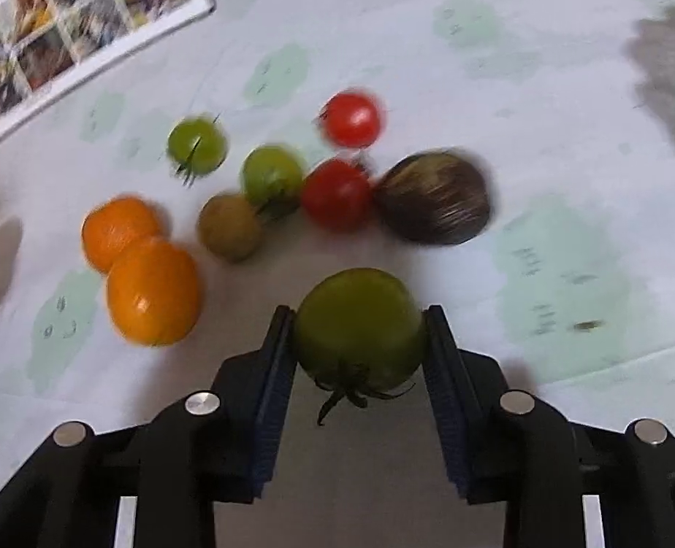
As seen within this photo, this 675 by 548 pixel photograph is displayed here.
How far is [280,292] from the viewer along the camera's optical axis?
167mm

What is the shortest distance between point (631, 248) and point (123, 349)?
200mm

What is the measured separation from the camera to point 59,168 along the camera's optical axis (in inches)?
10.91

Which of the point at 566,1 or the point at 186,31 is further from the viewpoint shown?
the point at 186,31

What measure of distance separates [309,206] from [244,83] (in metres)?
0.143

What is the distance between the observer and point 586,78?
0.182 metres

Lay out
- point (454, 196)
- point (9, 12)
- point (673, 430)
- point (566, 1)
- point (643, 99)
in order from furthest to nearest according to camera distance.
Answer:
point (9, 12) > point (566, 1) > point (643, 99) > point (454, 196) > point (673, 430)

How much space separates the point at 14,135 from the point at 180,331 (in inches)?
14.76

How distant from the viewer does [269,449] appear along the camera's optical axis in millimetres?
84

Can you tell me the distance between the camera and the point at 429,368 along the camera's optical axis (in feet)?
0.357

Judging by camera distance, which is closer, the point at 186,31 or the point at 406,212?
the point at 406,212

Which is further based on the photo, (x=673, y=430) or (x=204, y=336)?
(x=204, y=336)

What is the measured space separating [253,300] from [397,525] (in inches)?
3.80

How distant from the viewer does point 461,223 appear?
0.143m

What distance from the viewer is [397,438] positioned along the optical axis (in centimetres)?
12.7

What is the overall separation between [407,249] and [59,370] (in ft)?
0.536

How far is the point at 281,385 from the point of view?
99mm

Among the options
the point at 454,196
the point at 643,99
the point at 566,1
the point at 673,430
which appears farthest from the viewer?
the point at 566,1

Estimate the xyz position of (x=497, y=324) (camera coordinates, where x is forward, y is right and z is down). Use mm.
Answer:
(137, 51, 17)

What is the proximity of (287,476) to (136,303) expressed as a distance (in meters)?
0.077

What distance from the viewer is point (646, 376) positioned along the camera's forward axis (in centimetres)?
11.0

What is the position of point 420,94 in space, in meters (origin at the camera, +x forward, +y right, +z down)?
(0.207, 0.041, -0.088)

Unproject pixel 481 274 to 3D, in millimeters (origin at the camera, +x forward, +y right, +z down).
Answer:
(148, 49, 1)
